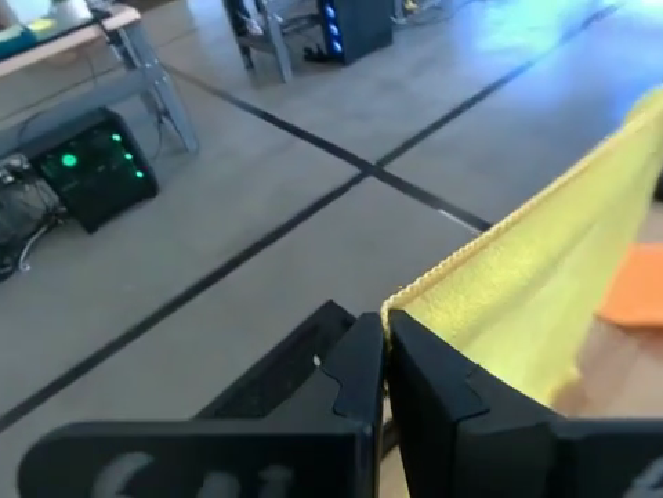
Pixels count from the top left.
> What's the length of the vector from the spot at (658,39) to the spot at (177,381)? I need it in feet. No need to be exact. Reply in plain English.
I'd say 11 feet.
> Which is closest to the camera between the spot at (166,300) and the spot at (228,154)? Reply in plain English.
Pretty sure it's the spot at (166,300).
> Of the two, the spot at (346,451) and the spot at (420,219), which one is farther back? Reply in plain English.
Probably the spot at (420,219).
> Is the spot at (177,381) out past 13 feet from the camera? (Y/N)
N
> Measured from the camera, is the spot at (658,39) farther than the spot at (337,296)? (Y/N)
Y
